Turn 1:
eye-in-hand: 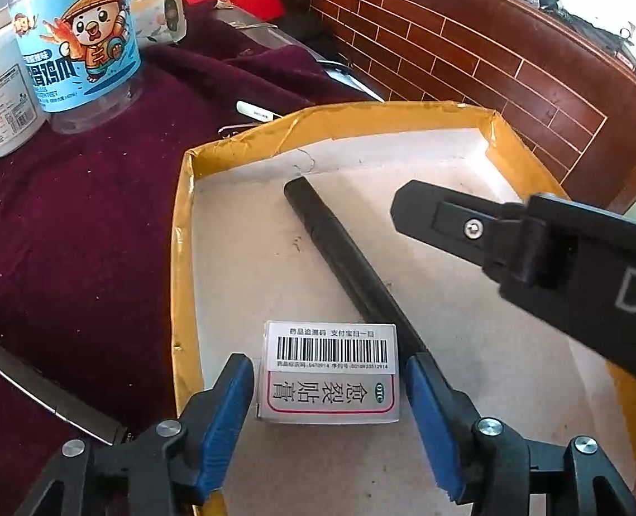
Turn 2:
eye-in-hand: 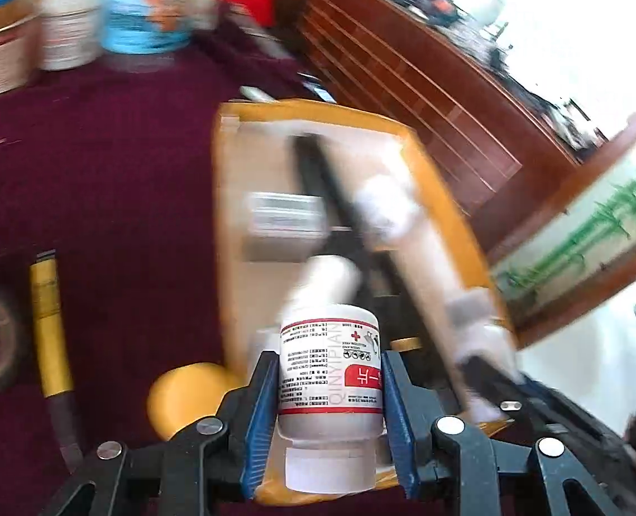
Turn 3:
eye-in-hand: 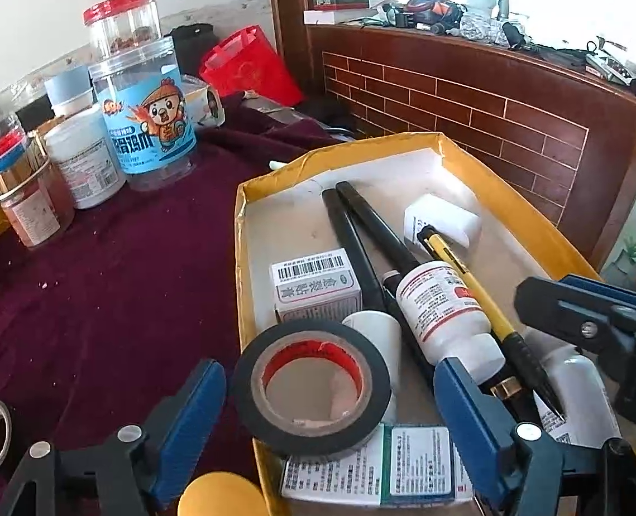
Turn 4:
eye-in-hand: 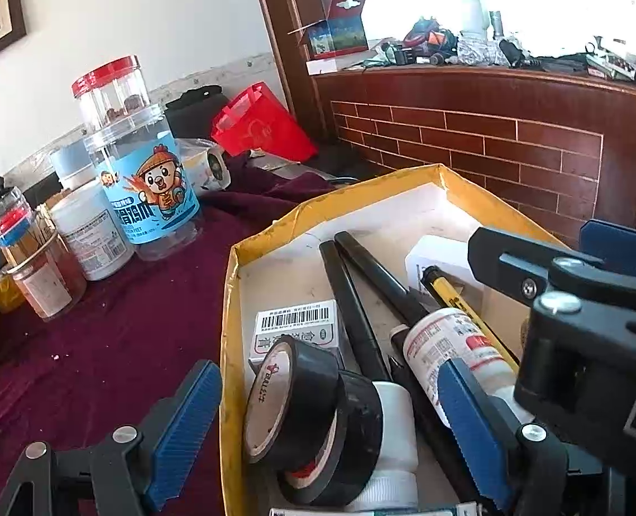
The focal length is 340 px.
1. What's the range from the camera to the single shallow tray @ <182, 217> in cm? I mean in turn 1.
The single shallow tray @ <182, 217> sits about 14.1 centimetres away.
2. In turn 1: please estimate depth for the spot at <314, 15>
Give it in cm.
That's 91.5 centimetres.
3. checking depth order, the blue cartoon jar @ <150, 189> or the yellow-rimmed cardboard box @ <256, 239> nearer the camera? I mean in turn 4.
the yellow-rimmed cardboard box
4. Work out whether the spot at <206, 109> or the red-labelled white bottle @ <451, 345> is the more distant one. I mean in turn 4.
The spot at <206, 109>, I'd say.
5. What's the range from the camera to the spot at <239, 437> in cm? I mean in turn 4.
The spot at <239, 437> sits about 14.1 centimetres away.
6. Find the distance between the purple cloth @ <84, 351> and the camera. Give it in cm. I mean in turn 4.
Close to 26.1 centimetres.
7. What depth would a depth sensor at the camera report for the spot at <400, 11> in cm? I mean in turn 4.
The camera is 91.9 centimetres from the spot at <400, 11>.
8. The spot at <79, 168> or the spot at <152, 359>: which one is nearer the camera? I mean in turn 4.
Closer: the spot at <152, 359>
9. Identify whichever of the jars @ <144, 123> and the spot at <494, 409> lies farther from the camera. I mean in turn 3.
The jars @ <144, 123>, by depth.
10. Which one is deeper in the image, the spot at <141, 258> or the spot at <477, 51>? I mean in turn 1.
Probably the spot at <477, 51>.
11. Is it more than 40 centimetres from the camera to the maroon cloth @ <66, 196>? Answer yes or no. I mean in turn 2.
no
